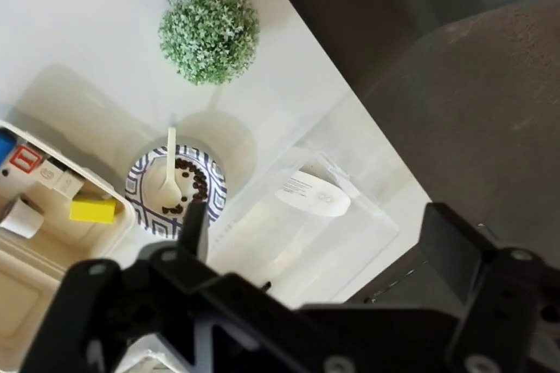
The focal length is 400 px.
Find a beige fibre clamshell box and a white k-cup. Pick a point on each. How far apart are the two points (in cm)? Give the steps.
Beige fibre clamshell box: at (66, 229), depth ~ 62.0 cm
White k-cup: at (21, 219), depth ~ 55.9 cm
Difference in the image plane ~ 4.3 cm
Depth difference = 62.0 - 55.9 = 6.1 cm
Total distance = sqrt(difference in the image plane**2 + depth difference**2) = sqrt(4.3**2 + 6.1**2) = 7.5 cm
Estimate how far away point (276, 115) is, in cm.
62.1
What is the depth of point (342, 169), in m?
0.671
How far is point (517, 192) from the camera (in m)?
1.762
